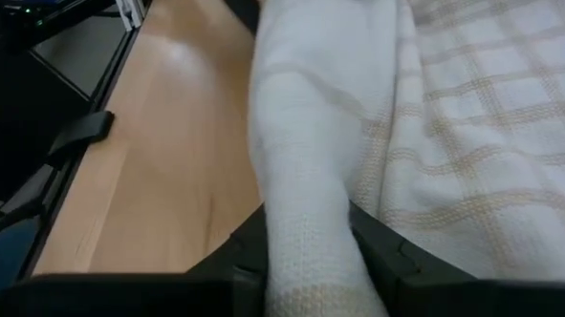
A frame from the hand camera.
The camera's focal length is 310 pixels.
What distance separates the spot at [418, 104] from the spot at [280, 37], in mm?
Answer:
72 millimetres
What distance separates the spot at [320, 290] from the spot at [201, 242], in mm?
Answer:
52 millimetres
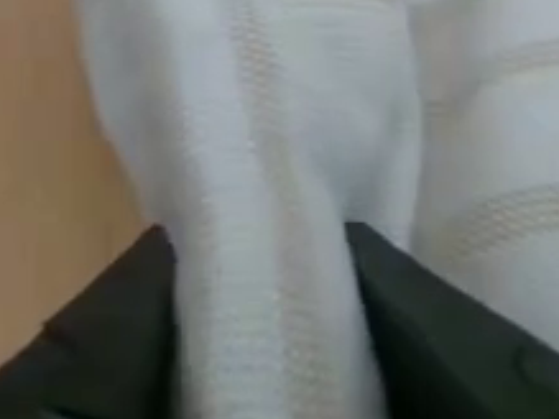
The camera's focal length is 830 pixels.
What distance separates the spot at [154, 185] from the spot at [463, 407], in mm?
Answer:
48 millimetres
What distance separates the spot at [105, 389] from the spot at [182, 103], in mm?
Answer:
49 millimetres
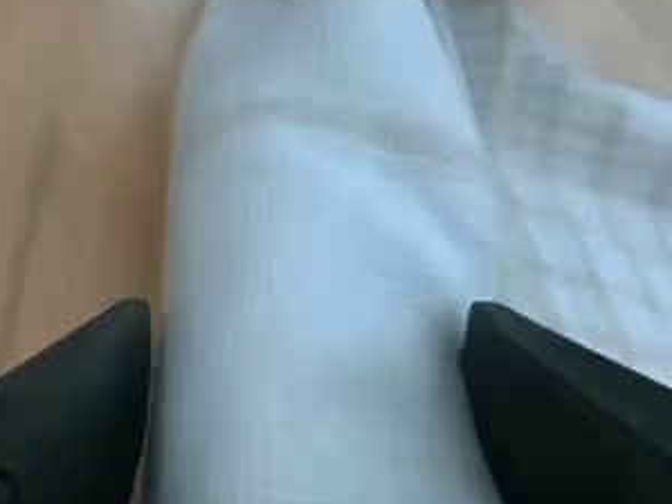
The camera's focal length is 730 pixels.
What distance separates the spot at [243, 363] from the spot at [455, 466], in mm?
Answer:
31 millimetres
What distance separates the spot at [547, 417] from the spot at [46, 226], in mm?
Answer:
94 millimetres
